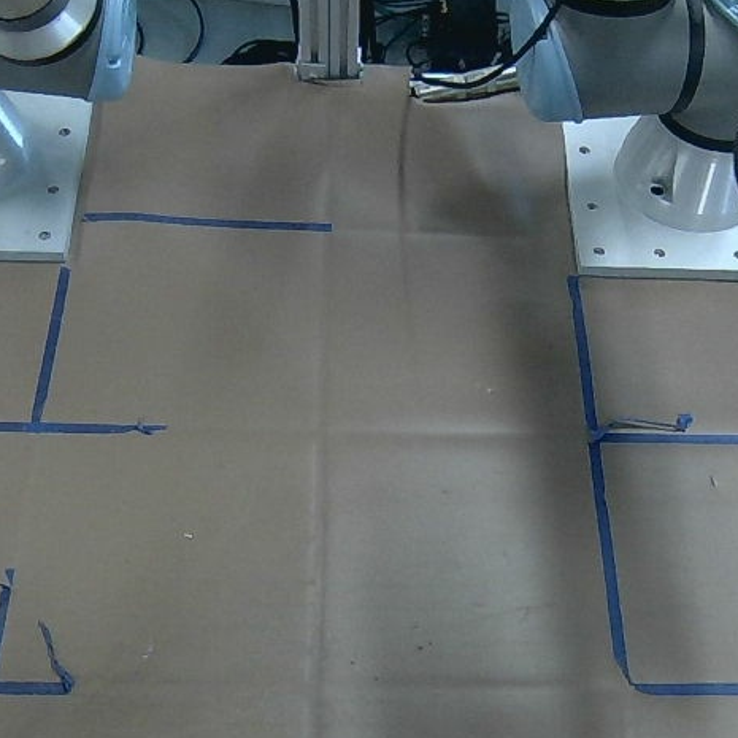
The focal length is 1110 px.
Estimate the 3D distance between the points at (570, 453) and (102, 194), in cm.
53.3
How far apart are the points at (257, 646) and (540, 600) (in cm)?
23.1
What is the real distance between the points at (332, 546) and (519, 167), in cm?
47.8
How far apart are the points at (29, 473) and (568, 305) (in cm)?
51.6
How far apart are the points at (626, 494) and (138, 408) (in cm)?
43.4
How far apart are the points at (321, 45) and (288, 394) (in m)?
0.418
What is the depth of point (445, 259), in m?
1.084
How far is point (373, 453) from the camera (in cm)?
95.8
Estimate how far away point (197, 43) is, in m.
2.266
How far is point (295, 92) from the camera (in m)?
1.173
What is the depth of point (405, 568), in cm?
90.8
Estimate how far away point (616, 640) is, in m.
0.889
